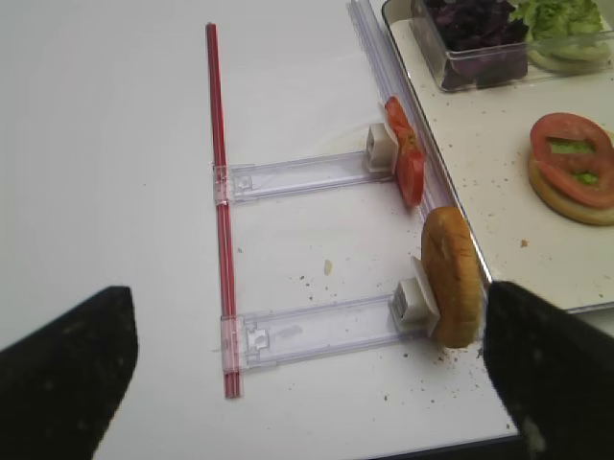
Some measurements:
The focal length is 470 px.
how much left or right till im lined up with the tomato slice @ (559, 168)
Tell me briefly.
Best guess: 20.0 centimetres to the right.

How far is the tomato slice @ (559, 168) from me, looking through this camera? Tell me briefly.
That's 37.4 centimetres.

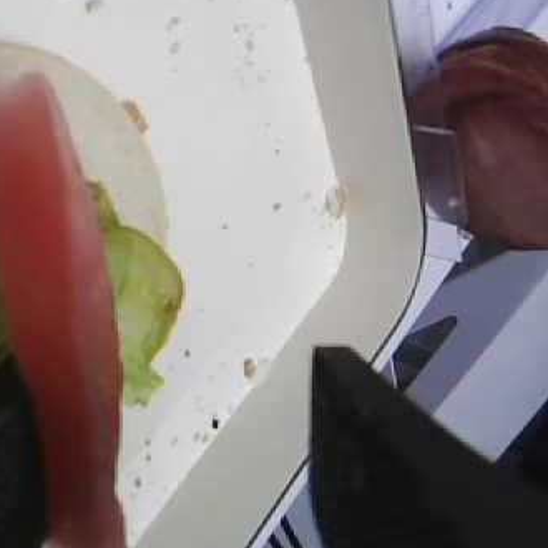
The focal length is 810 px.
how much left or right till im lined up with the tomato slice @ (35, 198)
Tell me briefly.
Best guess: 1.9 centimetres to the left.

How far is the tomato slice @ (35, 198) from me, looking through this camera? Tell me briefly.
That's 10.2 centimetres.

